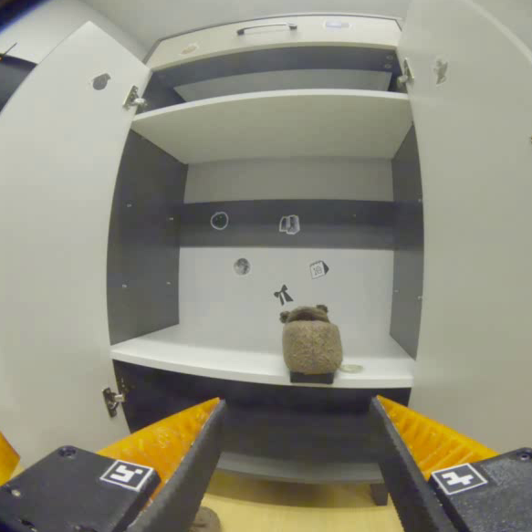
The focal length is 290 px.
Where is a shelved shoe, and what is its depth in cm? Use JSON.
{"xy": [311, 344], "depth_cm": 31.9}
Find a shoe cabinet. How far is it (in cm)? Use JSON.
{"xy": [279, 125], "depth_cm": 44.9}
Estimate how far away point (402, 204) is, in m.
0.506
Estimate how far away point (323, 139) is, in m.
0.502
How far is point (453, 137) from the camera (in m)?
0.218
